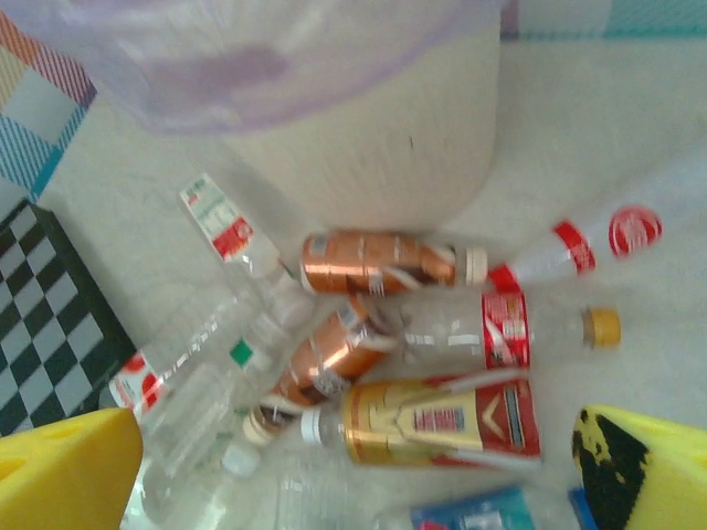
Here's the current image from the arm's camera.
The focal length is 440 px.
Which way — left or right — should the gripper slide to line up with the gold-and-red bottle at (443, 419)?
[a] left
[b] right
[b] right
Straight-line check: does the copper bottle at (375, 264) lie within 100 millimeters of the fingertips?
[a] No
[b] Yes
[a] No
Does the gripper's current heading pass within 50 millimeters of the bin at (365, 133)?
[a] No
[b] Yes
[b] Yes
